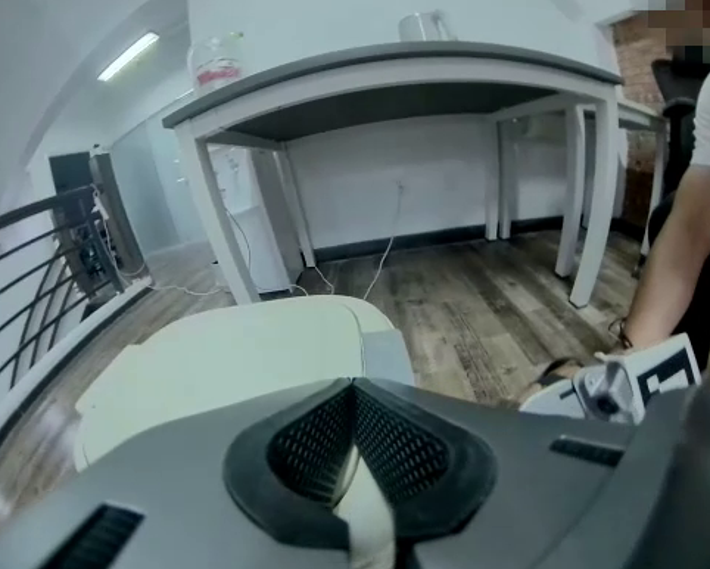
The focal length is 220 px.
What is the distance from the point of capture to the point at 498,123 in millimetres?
914

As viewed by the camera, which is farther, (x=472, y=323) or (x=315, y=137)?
(x=315, y=137)

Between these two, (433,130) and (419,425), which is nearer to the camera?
(419,425)

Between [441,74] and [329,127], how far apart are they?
69.3 cm

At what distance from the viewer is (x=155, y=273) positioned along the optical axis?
6.642 feet

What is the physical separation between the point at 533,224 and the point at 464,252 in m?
0.603

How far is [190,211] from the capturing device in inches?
115.78

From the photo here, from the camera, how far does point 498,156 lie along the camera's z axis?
3.322 feet

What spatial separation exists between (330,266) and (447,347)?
83.4cm

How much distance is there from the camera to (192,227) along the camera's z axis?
10.038 feet

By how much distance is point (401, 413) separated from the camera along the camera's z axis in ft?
0.254

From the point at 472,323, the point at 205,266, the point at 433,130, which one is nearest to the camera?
the point at 472,323

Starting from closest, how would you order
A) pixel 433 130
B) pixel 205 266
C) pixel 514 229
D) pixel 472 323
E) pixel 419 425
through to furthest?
pixel 419 425
pixel 472 323
pixel 433 130
pixel 514 229
pixel 205 266

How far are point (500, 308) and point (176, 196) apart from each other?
4246 millimetres

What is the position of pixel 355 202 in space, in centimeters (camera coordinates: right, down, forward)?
(0.5, -45.2, 118.2)

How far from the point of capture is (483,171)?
3.504 feet

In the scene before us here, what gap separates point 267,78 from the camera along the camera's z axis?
1.032ft

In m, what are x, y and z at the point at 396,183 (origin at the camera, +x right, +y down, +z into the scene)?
(0.229, -0.543, 1.124)

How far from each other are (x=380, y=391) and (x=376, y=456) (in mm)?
32

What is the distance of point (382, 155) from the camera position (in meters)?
1.052

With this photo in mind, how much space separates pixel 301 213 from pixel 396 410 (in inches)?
48.80

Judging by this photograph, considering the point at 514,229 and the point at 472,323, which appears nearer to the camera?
the point at 472,323

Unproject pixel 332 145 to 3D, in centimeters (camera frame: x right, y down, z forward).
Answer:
(-11.5, -72.0, 102.7)
